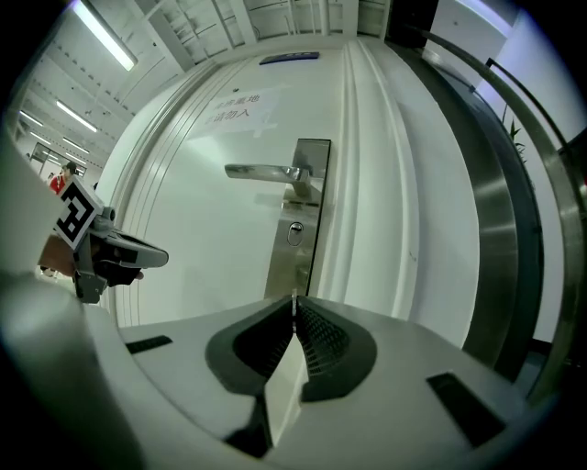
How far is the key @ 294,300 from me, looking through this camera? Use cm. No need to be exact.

10 centimeters.

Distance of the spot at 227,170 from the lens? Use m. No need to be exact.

0.20 meters.

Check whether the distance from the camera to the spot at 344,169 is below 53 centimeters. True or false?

True.

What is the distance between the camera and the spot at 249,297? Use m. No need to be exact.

0.22 meters.

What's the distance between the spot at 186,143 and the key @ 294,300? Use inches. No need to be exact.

22 inches.

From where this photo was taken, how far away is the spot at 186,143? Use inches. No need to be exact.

14 inches.

